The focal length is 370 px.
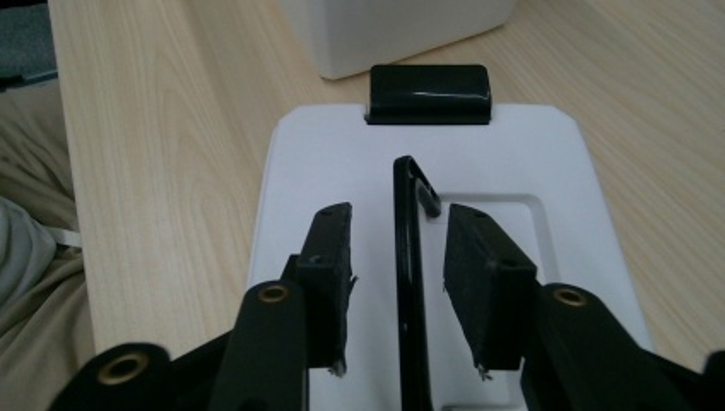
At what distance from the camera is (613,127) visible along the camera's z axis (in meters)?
0.242

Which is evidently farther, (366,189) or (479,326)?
(366,189)

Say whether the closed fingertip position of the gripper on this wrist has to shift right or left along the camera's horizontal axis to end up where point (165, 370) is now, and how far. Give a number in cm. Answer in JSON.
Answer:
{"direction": "left", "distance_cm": 3.9}

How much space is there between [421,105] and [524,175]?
0.065m

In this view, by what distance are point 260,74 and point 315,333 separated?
229 millimetres

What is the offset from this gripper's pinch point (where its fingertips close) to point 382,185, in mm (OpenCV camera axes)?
(1, -16, 78)

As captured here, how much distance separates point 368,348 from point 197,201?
0.133 meters

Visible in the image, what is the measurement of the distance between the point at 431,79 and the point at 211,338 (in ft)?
0.583

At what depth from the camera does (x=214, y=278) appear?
0.198 meters

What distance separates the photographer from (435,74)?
20.7 cm

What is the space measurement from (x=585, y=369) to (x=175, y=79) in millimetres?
289

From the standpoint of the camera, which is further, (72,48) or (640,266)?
(72,48)

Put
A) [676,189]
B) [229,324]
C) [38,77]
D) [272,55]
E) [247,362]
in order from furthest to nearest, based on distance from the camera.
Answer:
1. [38,77]
2. [272,55]
3. [676,189]
4. [229,324]
5. [247,362]

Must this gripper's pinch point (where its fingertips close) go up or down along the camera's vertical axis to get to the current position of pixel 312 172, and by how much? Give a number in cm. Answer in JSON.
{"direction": "up", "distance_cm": 2.4}

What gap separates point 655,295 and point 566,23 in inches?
8.33

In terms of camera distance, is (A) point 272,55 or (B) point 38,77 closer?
(A) point 272,55

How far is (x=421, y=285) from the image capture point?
0.112 metres

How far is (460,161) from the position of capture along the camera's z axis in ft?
0.644

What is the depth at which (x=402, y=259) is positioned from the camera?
11.5cm

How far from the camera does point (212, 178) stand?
226 millimetres

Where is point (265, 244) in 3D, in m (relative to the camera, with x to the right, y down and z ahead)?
(-0.046, 0.019, 0.177)

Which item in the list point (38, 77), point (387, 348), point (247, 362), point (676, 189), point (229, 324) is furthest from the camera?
point (38, 77)

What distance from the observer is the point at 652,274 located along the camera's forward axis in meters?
0.198

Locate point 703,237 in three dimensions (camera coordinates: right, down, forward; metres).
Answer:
(0.192, 0.018, 0.208)

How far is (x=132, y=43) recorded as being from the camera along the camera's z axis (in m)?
0.279

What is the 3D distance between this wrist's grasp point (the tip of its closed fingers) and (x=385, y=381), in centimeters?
7.6

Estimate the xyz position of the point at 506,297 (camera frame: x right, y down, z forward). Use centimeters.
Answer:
(2.8, 1.8, 7.2)
